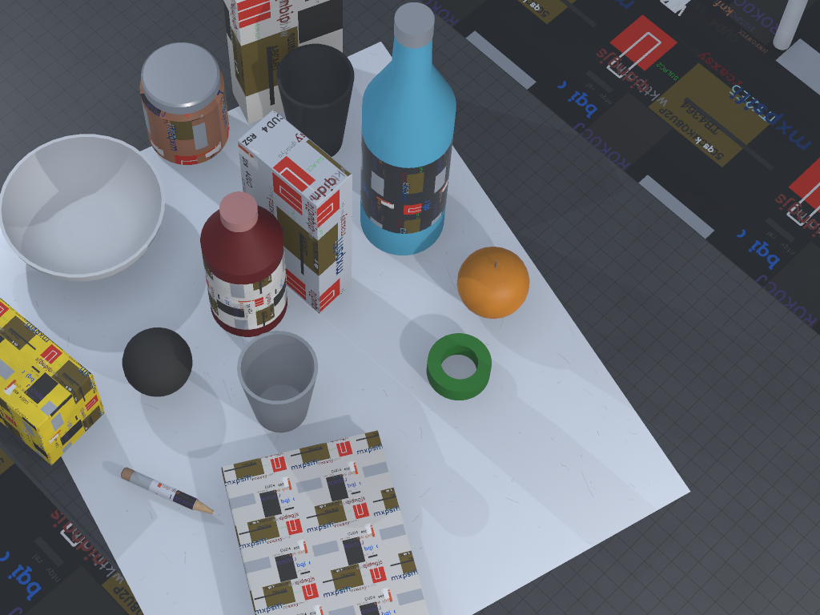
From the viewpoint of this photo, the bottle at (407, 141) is 134 cm away.
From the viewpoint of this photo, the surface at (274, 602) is 134 cm away.
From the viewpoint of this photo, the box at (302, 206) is 133 cm away.
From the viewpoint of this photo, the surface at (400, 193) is 141 cm away.
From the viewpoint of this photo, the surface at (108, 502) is 140 cm away.
